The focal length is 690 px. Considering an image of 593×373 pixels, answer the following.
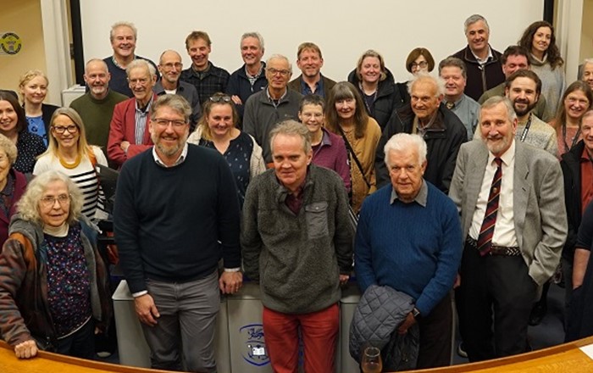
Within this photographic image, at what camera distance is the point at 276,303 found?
3045 millimetres

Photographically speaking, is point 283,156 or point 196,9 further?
point 196,9

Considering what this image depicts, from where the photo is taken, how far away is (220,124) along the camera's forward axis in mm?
3730

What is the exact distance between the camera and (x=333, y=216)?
9.89ft

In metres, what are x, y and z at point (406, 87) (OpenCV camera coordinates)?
(0.80, -0.72, 5.01)

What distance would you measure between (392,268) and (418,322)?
294mm

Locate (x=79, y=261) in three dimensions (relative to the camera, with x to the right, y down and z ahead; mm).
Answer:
(-958, 330, 3045)

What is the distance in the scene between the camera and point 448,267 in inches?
115

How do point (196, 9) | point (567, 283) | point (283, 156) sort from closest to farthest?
point (283, 156) < point (567, 283) < point (196, 9)

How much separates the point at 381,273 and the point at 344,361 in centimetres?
65

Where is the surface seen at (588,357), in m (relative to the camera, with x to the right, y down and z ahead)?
(0.93, 0.55, 2.21)

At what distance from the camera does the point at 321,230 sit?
2955mm

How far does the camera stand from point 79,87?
6129mm

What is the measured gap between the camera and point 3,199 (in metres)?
3.21

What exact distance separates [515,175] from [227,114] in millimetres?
1533

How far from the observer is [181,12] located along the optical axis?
605 cm

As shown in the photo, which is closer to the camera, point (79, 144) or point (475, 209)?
point (475, 209)

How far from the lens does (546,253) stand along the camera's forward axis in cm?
311

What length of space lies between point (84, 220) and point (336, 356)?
1.37 meters

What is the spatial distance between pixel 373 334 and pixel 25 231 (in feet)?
4.98

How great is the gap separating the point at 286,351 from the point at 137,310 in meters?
0.70

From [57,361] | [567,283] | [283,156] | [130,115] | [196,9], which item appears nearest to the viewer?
[57,361]

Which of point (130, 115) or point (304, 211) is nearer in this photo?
point (304, 211)
